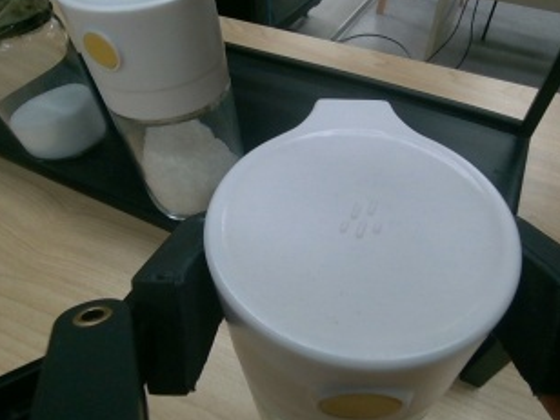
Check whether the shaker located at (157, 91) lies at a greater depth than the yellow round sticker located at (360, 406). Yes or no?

Yes.

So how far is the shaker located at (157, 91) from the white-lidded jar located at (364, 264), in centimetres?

13 centimetres.

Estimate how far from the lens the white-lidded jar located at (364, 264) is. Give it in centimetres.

7 centimetres.

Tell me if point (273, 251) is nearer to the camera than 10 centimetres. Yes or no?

Yes.

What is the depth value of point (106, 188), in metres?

0.26 metres.

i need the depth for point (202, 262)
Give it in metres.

0.08 metres.

